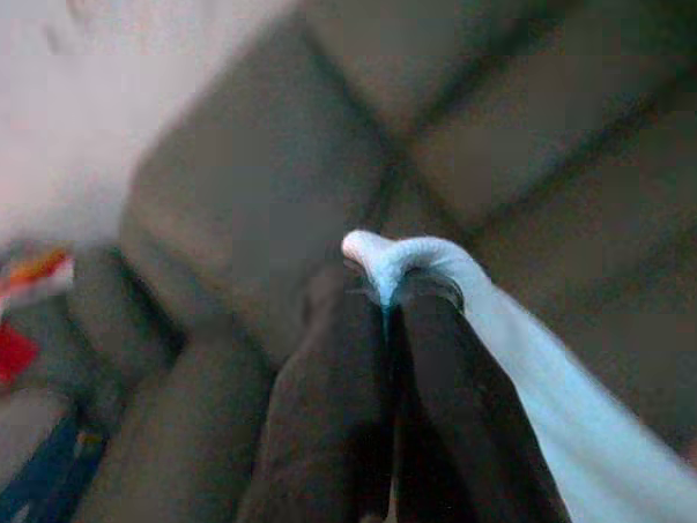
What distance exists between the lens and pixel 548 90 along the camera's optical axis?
0.833 metres

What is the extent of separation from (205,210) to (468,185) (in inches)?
19.40

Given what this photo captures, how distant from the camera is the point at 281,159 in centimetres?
84.5

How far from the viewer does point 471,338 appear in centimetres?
6.9

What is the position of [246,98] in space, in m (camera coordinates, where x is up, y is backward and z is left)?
(0.299, -0.851, 0.187)

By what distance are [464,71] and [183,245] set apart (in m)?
0.632

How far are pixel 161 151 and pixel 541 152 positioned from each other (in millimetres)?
711

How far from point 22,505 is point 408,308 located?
1090 mm

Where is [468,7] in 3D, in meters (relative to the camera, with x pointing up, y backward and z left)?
(0.452, -0.821, -0.213)

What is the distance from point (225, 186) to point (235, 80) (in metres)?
0.198

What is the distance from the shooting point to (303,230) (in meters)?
0.864

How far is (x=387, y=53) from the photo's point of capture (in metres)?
0.835

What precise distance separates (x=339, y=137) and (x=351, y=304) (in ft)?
2.681

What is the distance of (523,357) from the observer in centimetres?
10.8

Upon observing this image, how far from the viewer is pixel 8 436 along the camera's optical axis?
0.915 meters

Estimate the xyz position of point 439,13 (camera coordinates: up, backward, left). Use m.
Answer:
(0.439, -0.816, -0.161)

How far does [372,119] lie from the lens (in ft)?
2.908

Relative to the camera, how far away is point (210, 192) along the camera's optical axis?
2.856 feet
